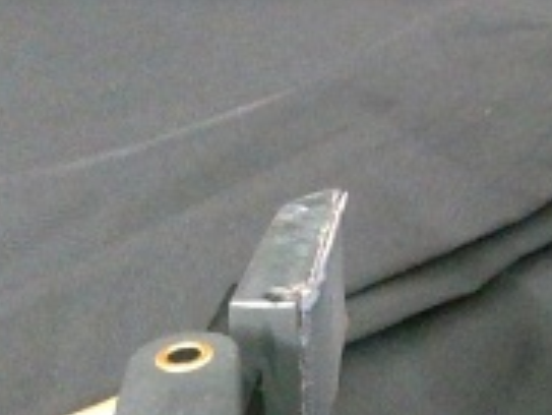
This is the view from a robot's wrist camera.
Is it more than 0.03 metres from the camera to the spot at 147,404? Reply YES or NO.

YES.

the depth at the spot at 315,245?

Approximately 8.6 centimetres.

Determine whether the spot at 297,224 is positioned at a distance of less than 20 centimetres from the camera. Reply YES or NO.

YES.

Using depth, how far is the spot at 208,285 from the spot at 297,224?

Looks like 8.3 centimetres.

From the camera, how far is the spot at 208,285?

The depth is 17.2 centimetres.

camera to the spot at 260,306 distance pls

Looks like 7.3 centimetres.

